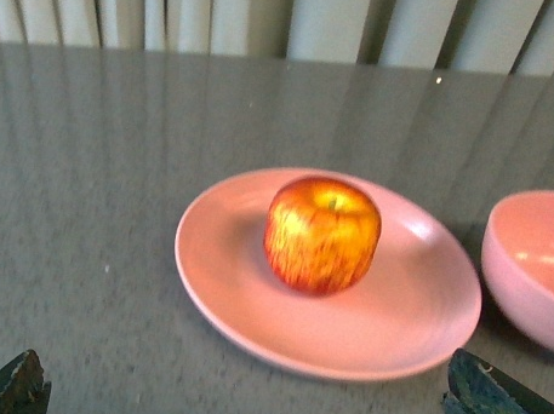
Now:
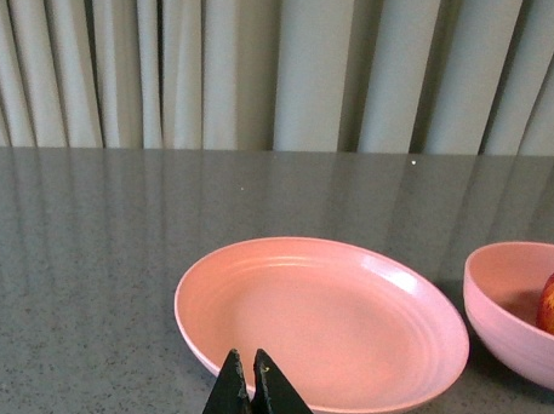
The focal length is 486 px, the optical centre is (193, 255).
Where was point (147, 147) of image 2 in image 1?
[148, 48]
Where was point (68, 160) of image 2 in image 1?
[62, 61]
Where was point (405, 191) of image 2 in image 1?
[426, 116]
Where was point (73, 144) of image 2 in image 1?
[67, 42]
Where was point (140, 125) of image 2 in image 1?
[141, 22]
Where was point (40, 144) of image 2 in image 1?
[30, 40]
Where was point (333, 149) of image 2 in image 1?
[353, 60]
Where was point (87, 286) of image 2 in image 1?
[84, 214]
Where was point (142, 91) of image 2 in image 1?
out of view
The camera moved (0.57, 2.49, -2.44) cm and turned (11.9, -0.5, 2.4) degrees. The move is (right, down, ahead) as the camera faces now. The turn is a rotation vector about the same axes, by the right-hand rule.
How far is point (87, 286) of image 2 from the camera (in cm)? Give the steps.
Same point in image 1: (84, 214)
Lens distortion: small
With the camera's turn undone = (84, 214) rotated by (-11.9, 0.5, -2.4) degrees = (88, 320)
Parallax in y = 320 - 286 = 34 px
Pixels from centre = 320 - 255 = 65 px
Depth = (focal length * move down - pixels from centre * move ahead) / parallax = (486 * 2.49 - 65 * (-2.44)) / 34 = (1210.14 - (-158.6)) / 34 = 1368.74 / 34 = 40.3 cm
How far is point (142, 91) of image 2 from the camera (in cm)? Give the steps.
Same point in image 1: out of view, so can't triangulate
Depth ≈ 67.8 cm
